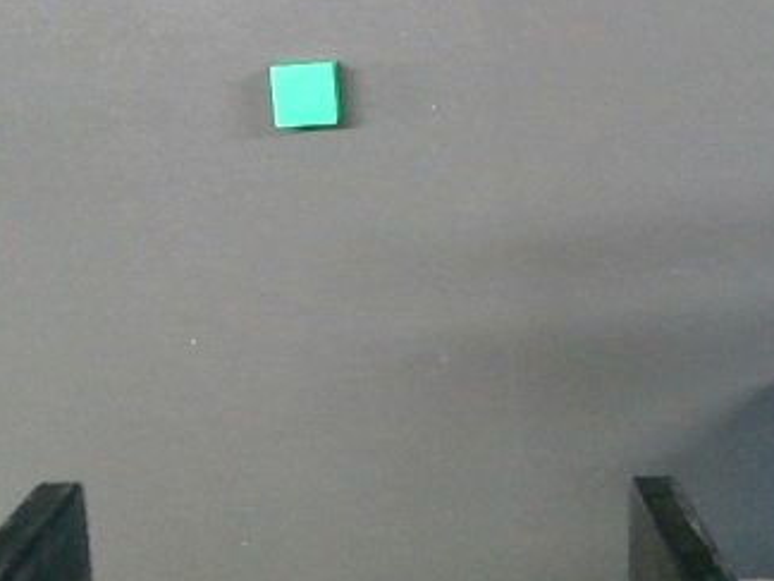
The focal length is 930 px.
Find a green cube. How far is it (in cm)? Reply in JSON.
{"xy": [304, 87], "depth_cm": 52.5}
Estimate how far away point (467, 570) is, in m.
0.622
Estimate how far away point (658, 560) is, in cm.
13.2
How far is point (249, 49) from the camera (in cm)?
55.1
